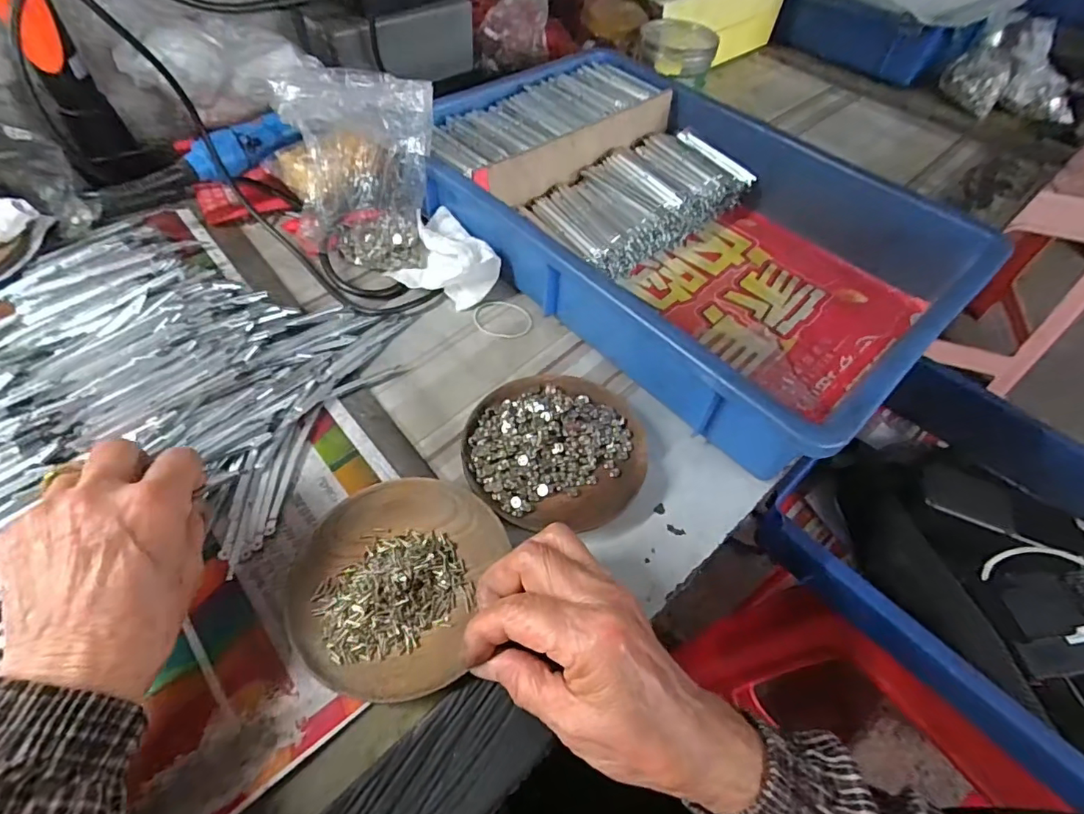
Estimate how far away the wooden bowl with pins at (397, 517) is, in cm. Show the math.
Edge pixels: (297, 554), (506, 554)
True size ~ 11.4 cm
Apparent size = 506 - 297 = 209 px
Focal length ~ 520 px
Distance from the camera = focal length * true size / apparent size = 520 * 11.4 / 209 = 28.4 cm
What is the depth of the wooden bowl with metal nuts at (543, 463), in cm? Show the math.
Edge pixels: (461, 454), (647, 454)
True size ~ 12.0 cm
Apparent size = 647 - 461 = 186 px
Distance from the camera = focal length * true size / apparent size = 520 * 12.0 / 186 = 33.5 cm
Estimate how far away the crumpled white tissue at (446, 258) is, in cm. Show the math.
Edge pixels: (419, 223), (499, 275)
True size ~ 7.8 cm
Apparent size = sqrt((499 - 419)**2 + (275 - 223)**2) = 95 px
Distance from the camera = focal length * true size / apparent size = 520 * 7.8 / 95 = 42.7 cm
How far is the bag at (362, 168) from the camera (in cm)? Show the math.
Edge pixels: (359, 69), (359, 266)
True size ~ 15.6 cm
Apparent size = 266 - 69 = 197 px
Distance from the camera = focal length * true size / apparent size = 520 * 15.6 / 197 = 41.2 cm
